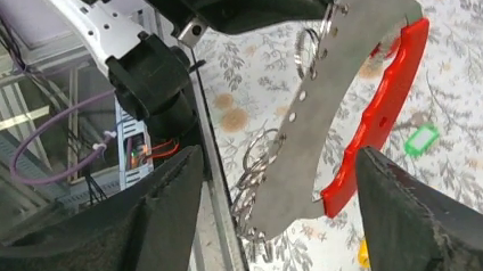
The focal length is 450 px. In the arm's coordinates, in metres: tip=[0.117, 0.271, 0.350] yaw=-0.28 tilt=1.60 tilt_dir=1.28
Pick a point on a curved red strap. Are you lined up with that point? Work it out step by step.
Curved red strap: at (381, 116)
Where the gripper would land, going straight down: below the image
Gap right in the image: about 0.042 m
Gap up in the image: about 0.061 m
Image right, in the arm's axes = (cos(yaw), sin(yaw)) = (cos(-0.28), sin(-0.28)) = (0.961, -0.276)
Image up, in the arm's axes = (-sin(yaw), cos(yaw)) = (0.276, 0.961)
Move = gap right * image right + gap up * image up = 0.042 * (0.961, -0.276) + 0.061 * (0.276, 0.961) = (0.057, 0.047) m
Target = tip + move = (0.117, 0.271) + (0.057, 0.047) = (0.174, 0.318) m
Distance to move = sqrt(0.057^2 + 0.047^2) = 0.074 m
Lined up (within 0.02 m)? 0.074 >= 0.02, so no
